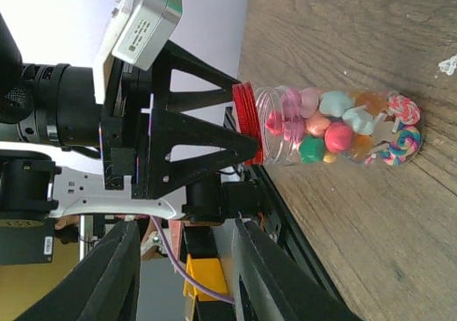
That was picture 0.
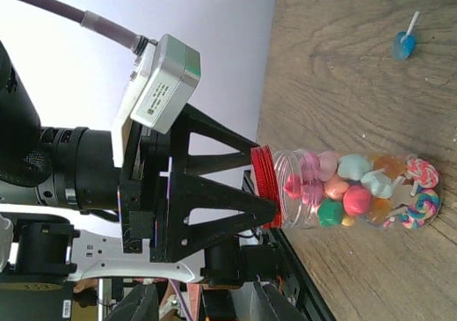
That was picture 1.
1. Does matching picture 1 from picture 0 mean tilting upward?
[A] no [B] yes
B
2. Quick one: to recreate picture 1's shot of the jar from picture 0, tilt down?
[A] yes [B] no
B
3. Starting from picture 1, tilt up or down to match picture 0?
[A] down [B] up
A
